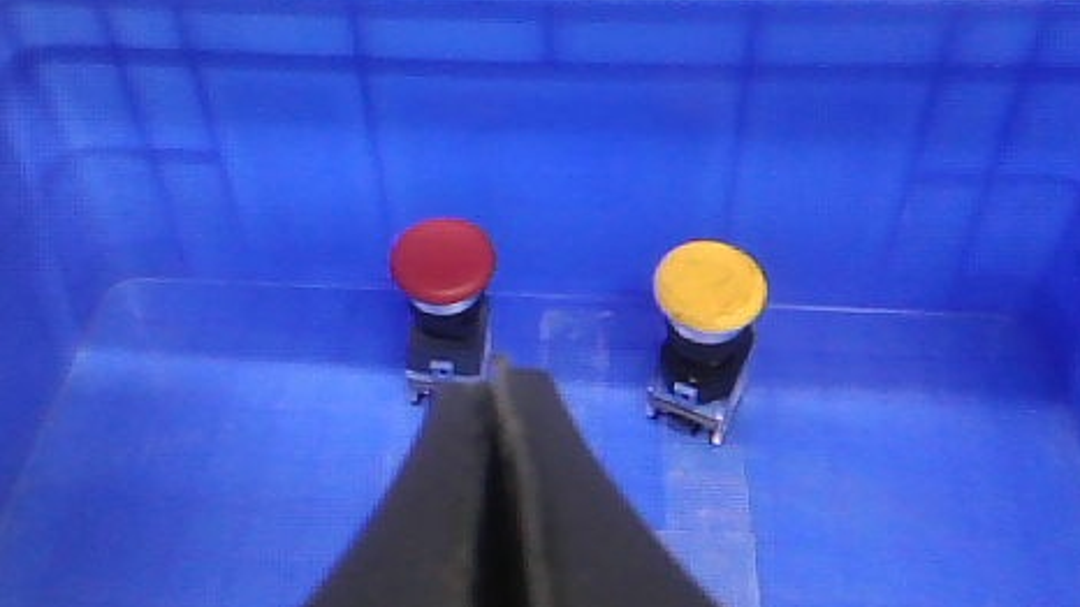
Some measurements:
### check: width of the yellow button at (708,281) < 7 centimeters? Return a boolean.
True

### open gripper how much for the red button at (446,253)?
Approximately 4 centimeters

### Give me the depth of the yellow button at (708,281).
Approximately 38 centimeters

